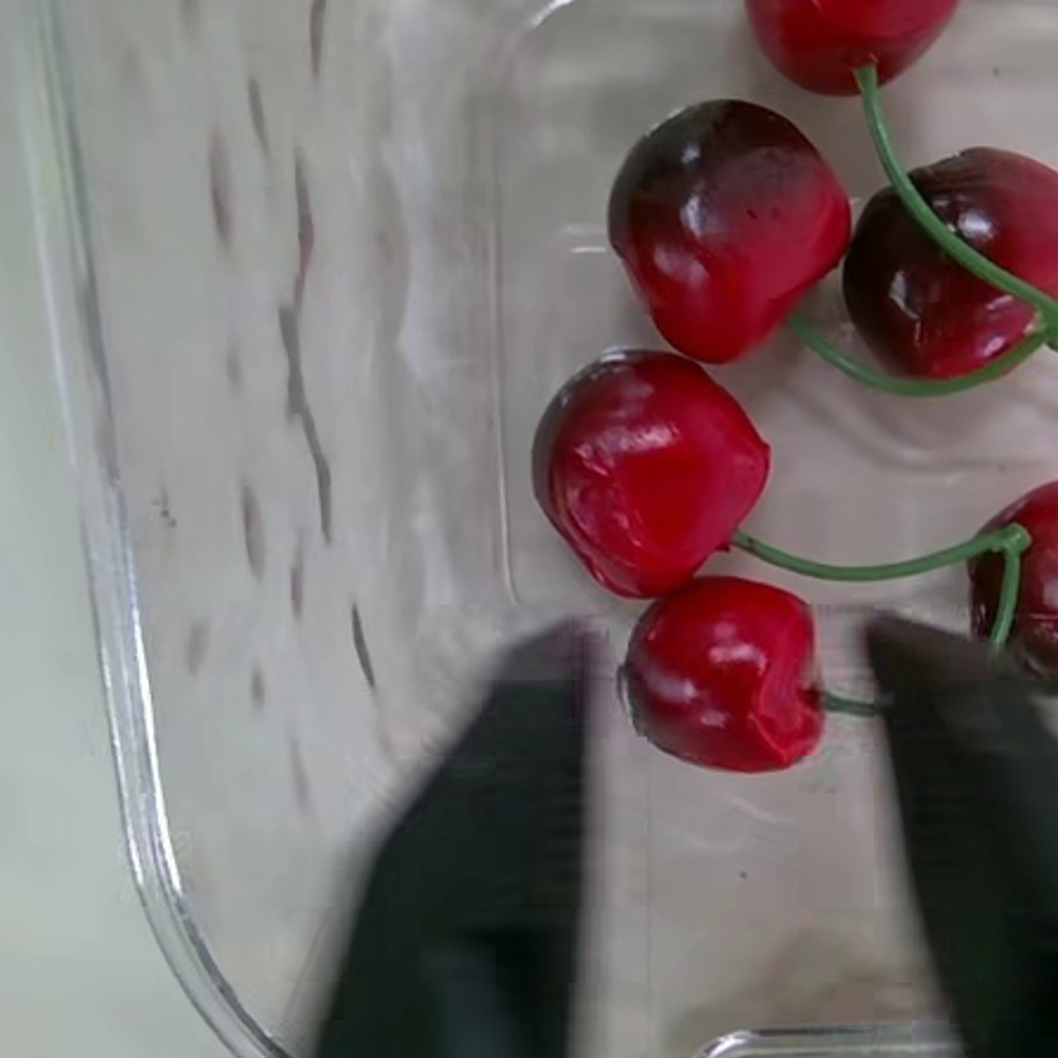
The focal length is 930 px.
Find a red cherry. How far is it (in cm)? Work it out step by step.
Location: (728, 211)
Edge pixels: (643, 298), (803, 138)
Apparent size = √((803 − 643)² + (298 − 138)²) = 226 px
True size ≈ 2.7 cm
Depth = focal length × true size ÷ apparent size = 930 × 2.7 ÷ 226 = 11.1 cm
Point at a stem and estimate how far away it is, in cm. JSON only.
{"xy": [1007, 364], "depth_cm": 12.4}
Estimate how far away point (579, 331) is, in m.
0.140
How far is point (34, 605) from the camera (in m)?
0.144
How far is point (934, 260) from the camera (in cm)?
11.6
